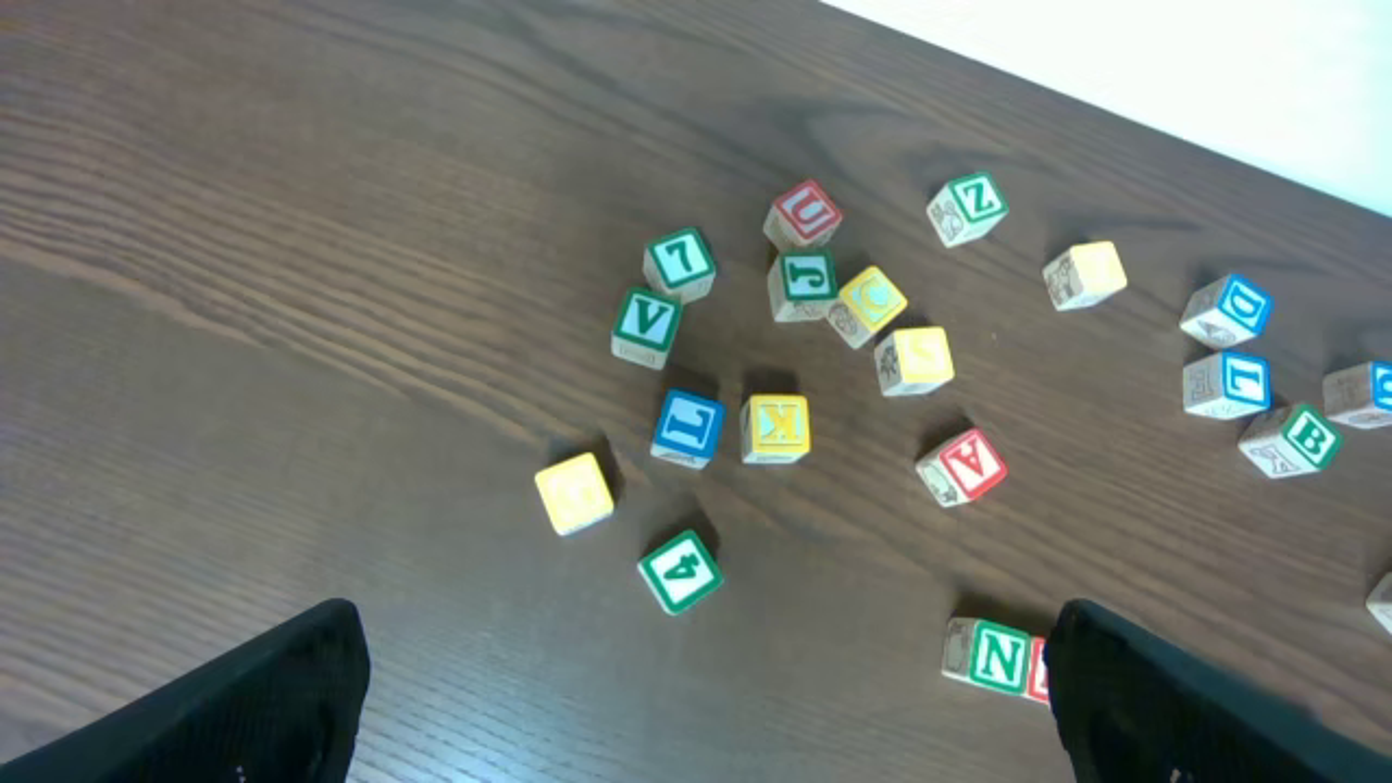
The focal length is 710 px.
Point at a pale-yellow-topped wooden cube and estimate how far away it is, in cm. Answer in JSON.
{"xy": [866, 305], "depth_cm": 38.8}
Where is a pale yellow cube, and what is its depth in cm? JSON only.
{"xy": [775, 423], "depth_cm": 36.2}
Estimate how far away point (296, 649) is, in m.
0.080
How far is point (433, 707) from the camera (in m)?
0.333
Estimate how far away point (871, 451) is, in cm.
39.7
